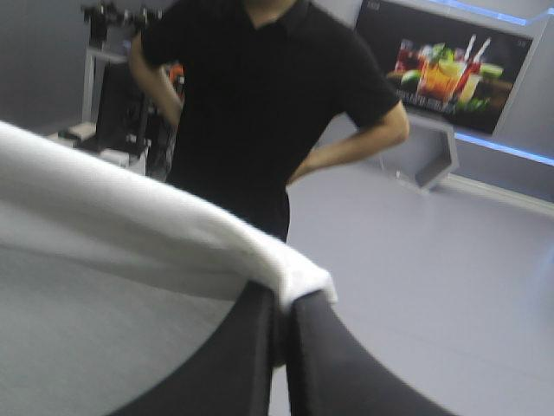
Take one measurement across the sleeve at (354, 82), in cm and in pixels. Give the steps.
Actual size ≈ 10.3 cm
Edges: (337, 93), (379, 68)
Apparent size = sqrt((379 - 337)^2 + (93 - 68)^2) = 49 px
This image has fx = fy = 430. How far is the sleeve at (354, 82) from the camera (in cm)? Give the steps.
Distance from the camera = focal length * actual size / apparent size = 430 * 10.3 / 49 = 90.4 cm
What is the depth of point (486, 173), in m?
3.856
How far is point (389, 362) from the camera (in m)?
2.119
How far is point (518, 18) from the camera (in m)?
3.221
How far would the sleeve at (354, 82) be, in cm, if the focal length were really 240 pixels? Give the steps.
Distance from the camera = focal length * actual size / apparent size = 240 * 10.3 / 49 = 50.4 cm
